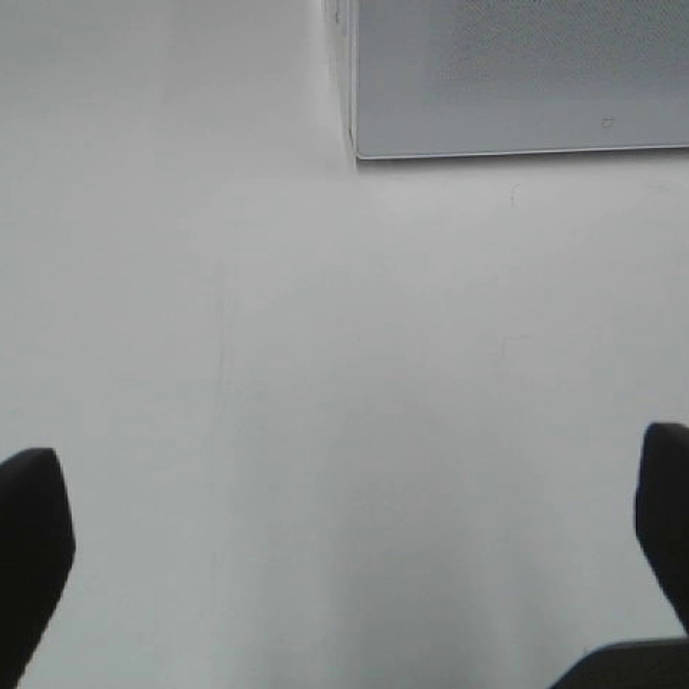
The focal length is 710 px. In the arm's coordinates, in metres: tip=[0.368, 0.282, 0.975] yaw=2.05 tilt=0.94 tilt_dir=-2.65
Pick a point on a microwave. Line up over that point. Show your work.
Microwave: at (576, 73)
Where the gripper would land: (353, 673)
Gap right in the picture ≈ 0.140 m
Gap up in the picture ≈ 0.337 m
Picture right, in the arm's axes = (cos(yaw), sin(yaw)) = (cos(2.05), sin(2.05)) = (-0.461, 0.887)
Picture up, in the arm's axes = (-sin(yaw), cos(yaw)) = (-0.887, -0.461)
Move = gap right · picture right + gap up · picture up = 0.140 · (-0.461, 0.887) + 0.337 · (-0.887, -0.461) = (-0.363, -0.031) m
New position = tip + move = (0.368, 0.282) + (-0.363, -0.031) = (0.005, 0.251) m
Distance to move = √((-0.363)² + (-0.031)²) = 0.364 m
Lined up already (within 0.02 m)? 0.364 ≥ 0.02, so no
